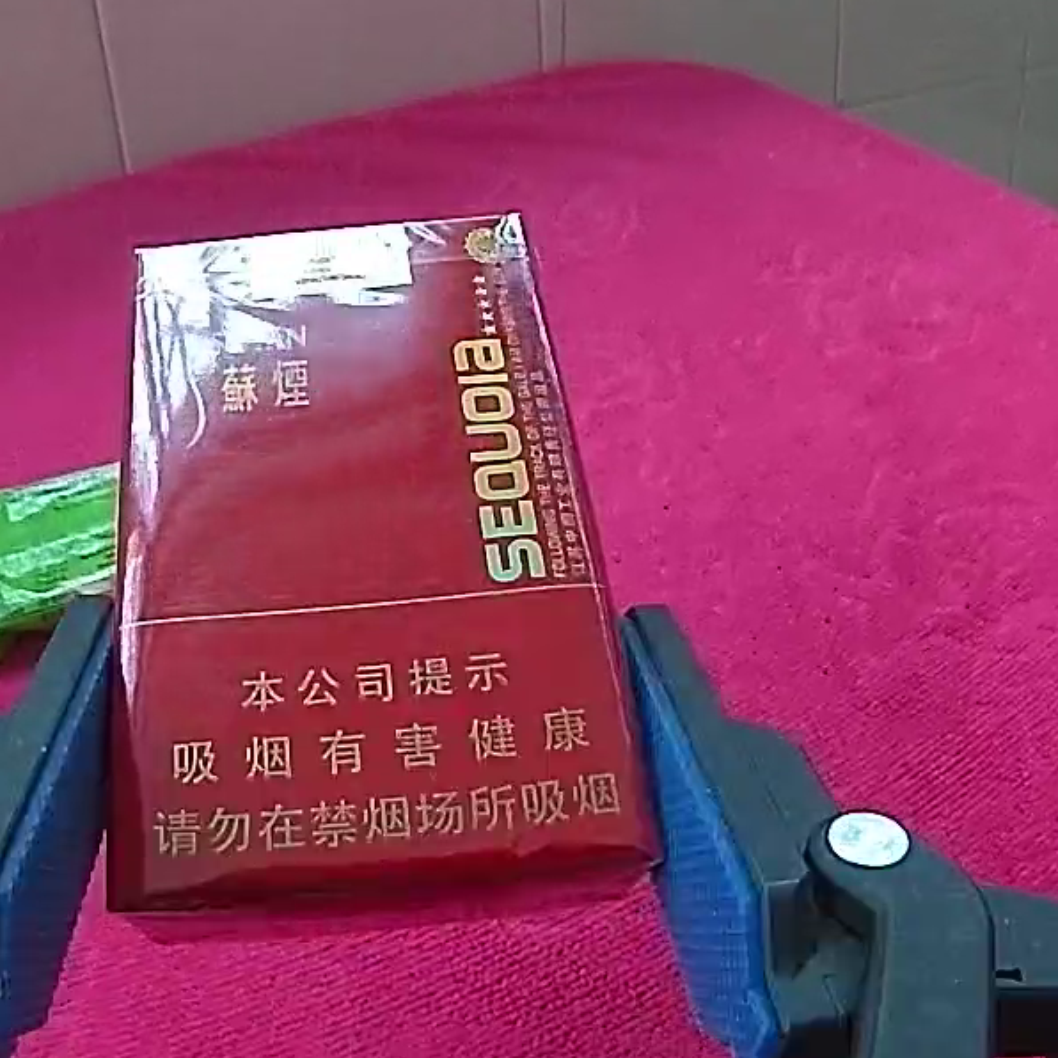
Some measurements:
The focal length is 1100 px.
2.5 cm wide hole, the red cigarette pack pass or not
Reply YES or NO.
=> NO
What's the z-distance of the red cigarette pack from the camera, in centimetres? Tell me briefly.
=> Roughly 10.8 cm from the viewpoint.
